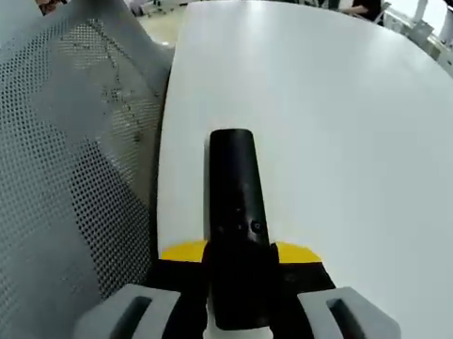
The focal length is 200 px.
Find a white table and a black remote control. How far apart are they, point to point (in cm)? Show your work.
White table: pixel (359, 122), depth ≈ 20.1 cm
Black remote control: pixel (235, 188), depth ≈ 12.5 cm
Gap across the image ≈ 15.4 cm
Depth gap = 20.1 − 12.5 = 7.6 cm
Straight-line distance = √(gap across the image² + depth gap²) = √(15.4² + 7.6²) = 17.2 cm
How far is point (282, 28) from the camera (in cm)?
38.2
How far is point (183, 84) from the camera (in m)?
0.230
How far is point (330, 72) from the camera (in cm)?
26.7
